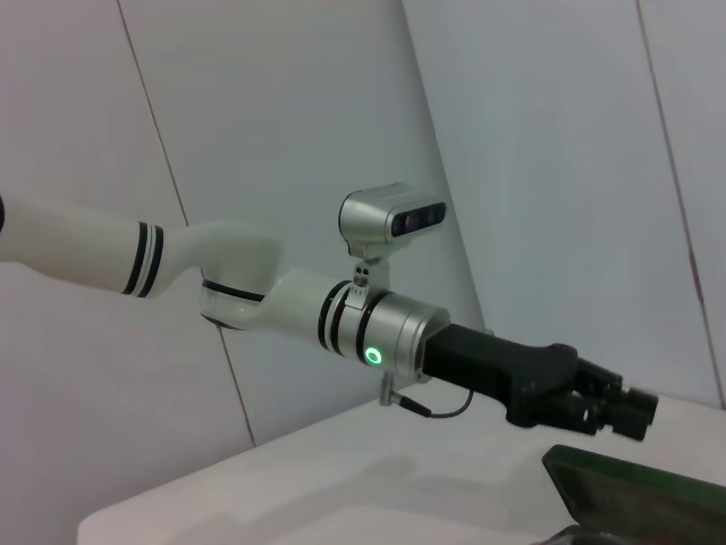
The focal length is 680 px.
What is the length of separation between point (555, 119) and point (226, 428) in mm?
577

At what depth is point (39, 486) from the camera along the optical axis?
85.1 cm

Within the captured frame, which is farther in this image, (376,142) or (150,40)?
(376,142)

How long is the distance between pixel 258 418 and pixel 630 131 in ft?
1.956

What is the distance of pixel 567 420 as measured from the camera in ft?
1.565

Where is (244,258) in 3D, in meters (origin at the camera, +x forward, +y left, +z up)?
(0.587, 0.108, 0.014)

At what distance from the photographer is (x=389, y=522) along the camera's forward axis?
0.634 metres

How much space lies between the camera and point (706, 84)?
585 millimetres

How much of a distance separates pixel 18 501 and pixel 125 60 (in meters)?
0.553

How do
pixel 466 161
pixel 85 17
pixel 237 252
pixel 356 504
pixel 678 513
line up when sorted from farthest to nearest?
pixel 466 161, pixel 85 17, pixel 356 504, pixel 237 252, pixel 678 513

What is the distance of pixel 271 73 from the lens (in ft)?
3.018

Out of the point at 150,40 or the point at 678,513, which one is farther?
the point at 150,40

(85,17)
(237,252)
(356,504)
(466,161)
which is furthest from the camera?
(466,161)

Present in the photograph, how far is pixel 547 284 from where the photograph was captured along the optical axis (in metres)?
0.886

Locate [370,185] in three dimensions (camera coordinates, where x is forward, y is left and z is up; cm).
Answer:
(99.1, 0.0, 12.9)

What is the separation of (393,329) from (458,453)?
11.13 inches

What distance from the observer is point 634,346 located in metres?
0.770

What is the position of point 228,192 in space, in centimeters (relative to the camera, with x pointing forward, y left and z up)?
(91.1, 18.8, 10.9)

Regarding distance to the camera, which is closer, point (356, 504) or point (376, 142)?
point (356, 504)

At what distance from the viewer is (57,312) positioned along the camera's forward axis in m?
0.845

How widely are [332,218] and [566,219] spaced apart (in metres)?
0.327

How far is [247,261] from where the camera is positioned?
589mm

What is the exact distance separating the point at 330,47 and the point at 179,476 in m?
0.613
